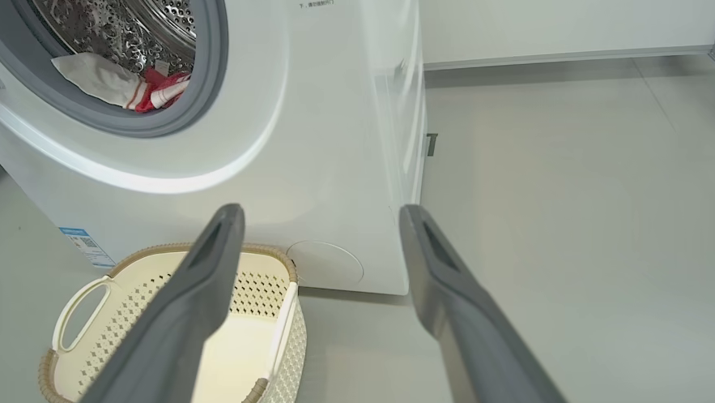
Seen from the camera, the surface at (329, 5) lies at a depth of 29 centimetres.
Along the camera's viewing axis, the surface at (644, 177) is 66 centimetres out.
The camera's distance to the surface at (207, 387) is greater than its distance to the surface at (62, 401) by 14 centimetres.
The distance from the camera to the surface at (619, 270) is 55 centimetres.
